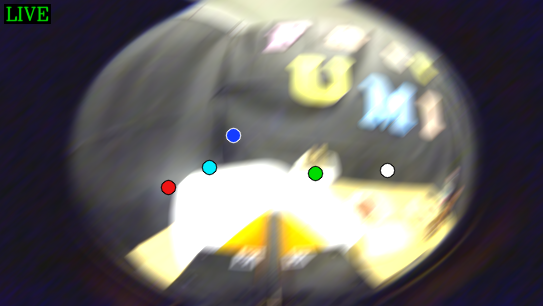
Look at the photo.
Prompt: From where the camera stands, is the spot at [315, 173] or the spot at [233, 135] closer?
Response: The spot at [315, 173] is in front.

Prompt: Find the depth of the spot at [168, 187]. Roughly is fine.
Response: Roughly 645 mm.

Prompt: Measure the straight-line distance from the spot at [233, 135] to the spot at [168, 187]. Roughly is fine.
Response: Somewhere around 598 mm.

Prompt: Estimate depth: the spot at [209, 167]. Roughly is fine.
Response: Its depth is about 923 mm.

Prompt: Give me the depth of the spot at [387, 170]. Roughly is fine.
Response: Close to 608 mm.

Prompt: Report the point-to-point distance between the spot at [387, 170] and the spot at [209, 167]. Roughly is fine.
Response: It's about 1222 mm.

